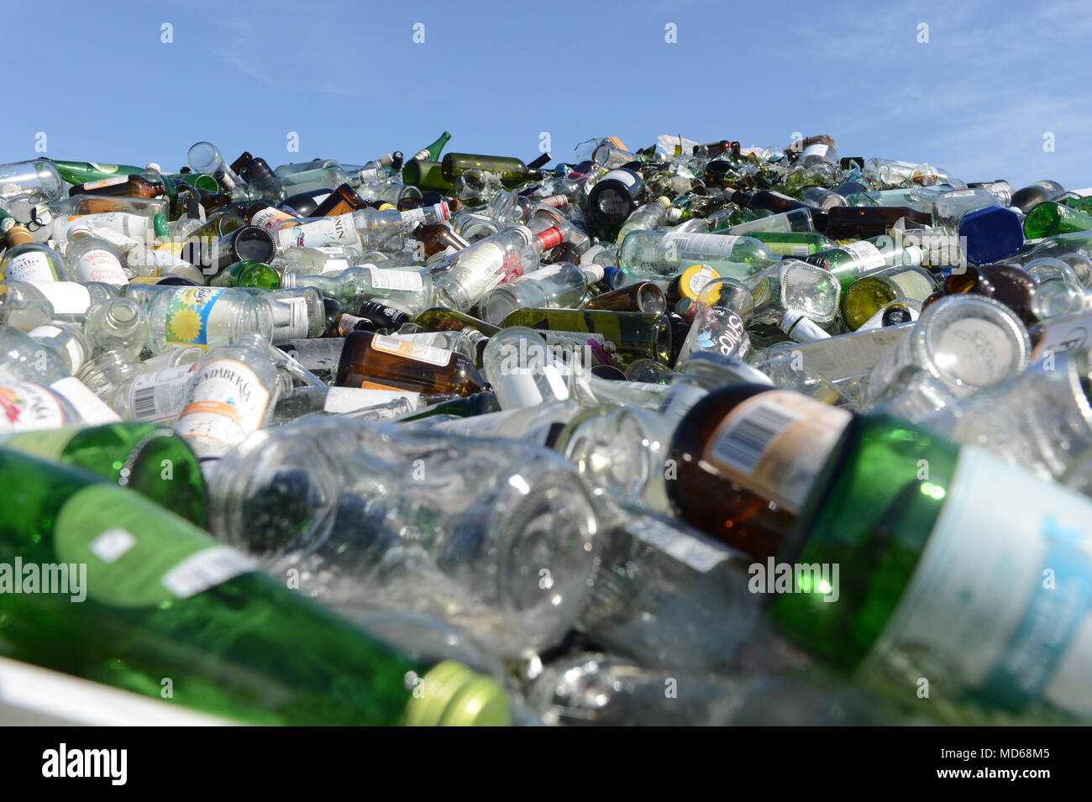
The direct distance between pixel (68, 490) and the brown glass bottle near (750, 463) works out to 9.4 inches.
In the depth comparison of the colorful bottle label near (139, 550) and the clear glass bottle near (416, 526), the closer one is the colorful bottle label.
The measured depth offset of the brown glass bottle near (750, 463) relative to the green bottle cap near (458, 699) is 3.5 inches.
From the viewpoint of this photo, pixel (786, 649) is 14.7 inches away.
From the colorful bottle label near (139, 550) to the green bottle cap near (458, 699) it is 4.7 inches.
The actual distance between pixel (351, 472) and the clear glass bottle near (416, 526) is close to 1.6 inches.
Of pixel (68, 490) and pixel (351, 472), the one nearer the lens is pixel (68, 490).
